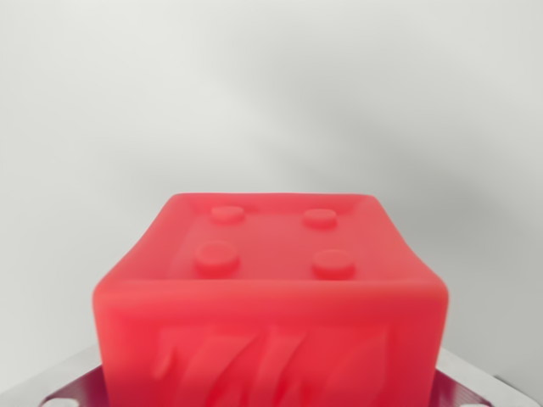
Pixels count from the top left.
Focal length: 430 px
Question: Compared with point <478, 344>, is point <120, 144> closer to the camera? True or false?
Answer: true

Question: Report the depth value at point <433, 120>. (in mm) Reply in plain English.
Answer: Point <433, 120> appears at a camera distance of 249 millimeters.

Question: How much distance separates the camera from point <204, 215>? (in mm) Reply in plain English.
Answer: From the lens, point <204, 215> is about 97 millimeters away.

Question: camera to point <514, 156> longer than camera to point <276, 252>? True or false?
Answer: true

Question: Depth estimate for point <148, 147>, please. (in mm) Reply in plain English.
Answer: The depth of point <148, 147> is 253 millimeters.

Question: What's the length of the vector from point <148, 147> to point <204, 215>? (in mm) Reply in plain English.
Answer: From point <148, 147> to point <204, 215> it is 171 millimeters.

